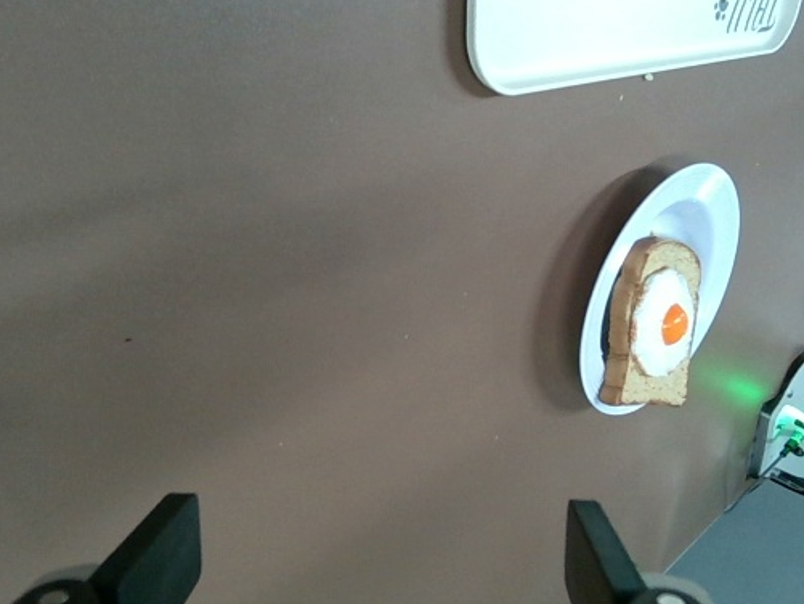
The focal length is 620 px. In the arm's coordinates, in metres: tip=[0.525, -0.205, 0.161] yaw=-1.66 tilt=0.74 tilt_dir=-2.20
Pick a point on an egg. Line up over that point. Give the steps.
Egg: at (663, 315)
Going straight down, the gripper lands at: (174, 316)
Offset right in the image ≈ 0.360 m
Offset up in the image ≈ -0.104 m
Image right, in the arm's axes = (cos(yaw), sin(yaw)) = (cos(-1.66), sin(-1.66)) = (-0.089, -0.996)
Image up, in the arm's axes = (-sin(yaw), cos(yaw)) = (0.996, -0.089)
Move = offset right * image right + offset up * image up = 0.360 * (-0.089, -0.996) + (-0.104) * (0.996, -0.089) = (-0.136, -0.349) m
Target = tip + move = (0.525, -0.205) + (-0.136, -0.349) = (0.389, -0.554) m
Distance to move = sqrt((-0.136)^2 + (-0.349)^2) = 0.375 m
Lined up before moving (within 0.02 m)? 0.375 >= 0.02, so no
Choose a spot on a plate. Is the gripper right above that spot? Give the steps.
Plate: at (692, 209)
Going straight down, the gripper lands at: (174, 316)
Offset right in the image ≈ 0.412 m
Offset up in the image ≈ -0.030 m (measured in the arm's xy plane; from this camera angle, the point appears above the landing spot)
Image right, in the arm's axes = (cos(yaw), sin(yaw)) = (cos(-1.66), sin(-1.66)) = (-0.089, -0.996)
Image up, in the arm's axes = (-sin(yaw), cos(yaw)) = (0.996, -0.089)
Move = offset right * image right + offset up * image up = 0.412 * (-0.089, -0.996) + (-0.030) * (0.996, -0.089) = (-0.067, -0.408) m
Target = tip + move = (0.525, -0.205) + (-0.067, -0.408) = (0.458, -0.613) m
Distance to move = sqrt((-0.067)^2 + (-0.408)^2) = 0.413 m
Lined up (within 0.02 m)? 0.413 >= 0.02, so no
